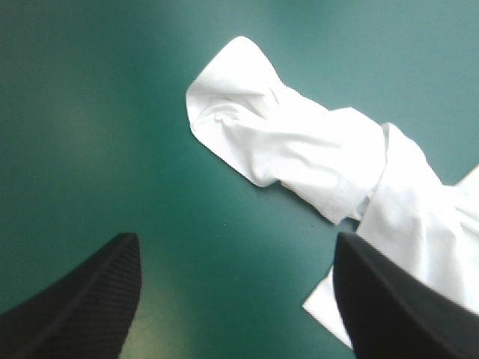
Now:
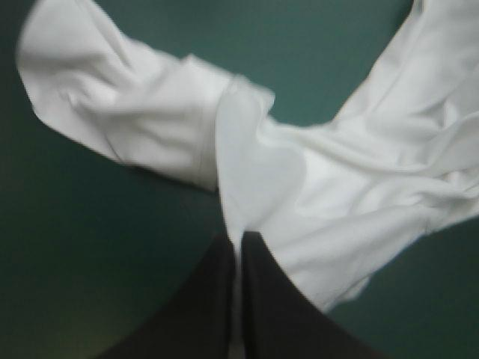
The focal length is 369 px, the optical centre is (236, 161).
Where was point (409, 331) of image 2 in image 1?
out of view
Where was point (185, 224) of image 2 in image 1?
[303, 248]
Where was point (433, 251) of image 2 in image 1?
out of view
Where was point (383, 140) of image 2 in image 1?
out of view
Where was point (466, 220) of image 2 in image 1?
out of view
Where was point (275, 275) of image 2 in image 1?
on the gripper
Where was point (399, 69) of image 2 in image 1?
out of view
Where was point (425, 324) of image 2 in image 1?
out of view
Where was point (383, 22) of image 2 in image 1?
out of view
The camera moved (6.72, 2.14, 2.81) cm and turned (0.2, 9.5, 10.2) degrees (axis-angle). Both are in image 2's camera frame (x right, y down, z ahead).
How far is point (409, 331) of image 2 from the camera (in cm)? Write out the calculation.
Same point in image 1: out of view, so can't triangulate
Depth ≈ 32.9 cm
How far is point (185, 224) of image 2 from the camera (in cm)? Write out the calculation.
Same point in image 1: (303, 248)
Lens distortion: small
Without the rotation = (303, 248) rotated by (-0.2, -9.5, -10.2) degrees = (256, 240)
Disparity in x = 256 - 185 = 71 px
Pixels from centre = 256 - 236 = 20 px
Depth = (focal length · move right - pixels from centre · move ahead) / disparity = (369 · 6.72 - 20 · 2.81) / 71 = (2479.68 - 56.2) / 71 = 2423.48 / 71 = 34.1 cm
